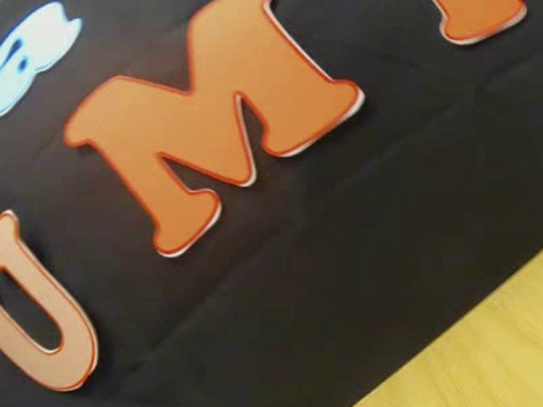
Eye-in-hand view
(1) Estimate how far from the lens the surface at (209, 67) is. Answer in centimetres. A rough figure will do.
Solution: 63
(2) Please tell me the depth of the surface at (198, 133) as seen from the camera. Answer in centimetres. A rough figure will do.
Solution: 64
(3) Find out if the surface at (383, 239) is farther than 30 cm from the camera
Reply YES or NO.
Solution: YES.
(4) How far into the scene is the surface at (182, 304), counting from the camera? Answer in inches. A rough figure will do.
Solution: 26
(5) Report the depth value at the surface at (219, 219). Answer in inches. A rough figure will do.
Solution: 26
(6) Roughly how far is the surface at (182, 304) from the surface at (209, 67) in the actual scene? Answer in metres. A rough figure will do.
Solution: 0.40
